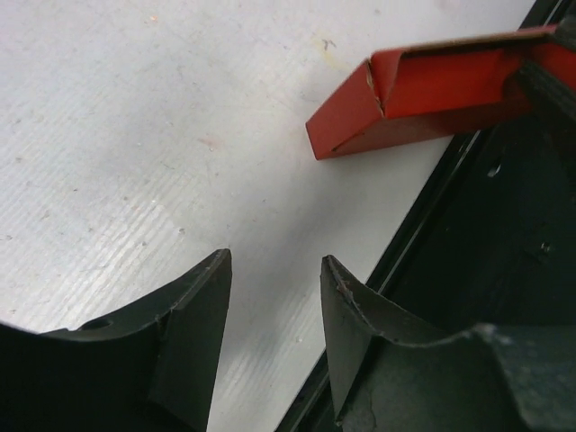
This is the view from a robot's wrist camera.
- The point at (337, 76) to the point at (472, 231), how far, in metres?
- The actual distance between the point at (337, 76) and the point at (472, 231) is close to 0.136 m.
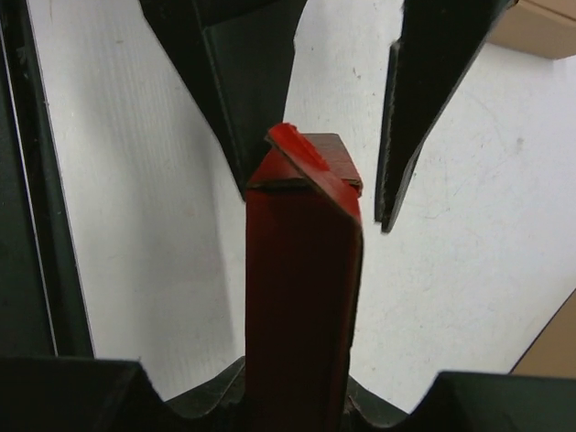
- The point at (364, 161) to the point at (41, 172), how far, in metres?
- The actual distance between the point at (364, 161) and the point at (41, 172) is close to 0.219 m.
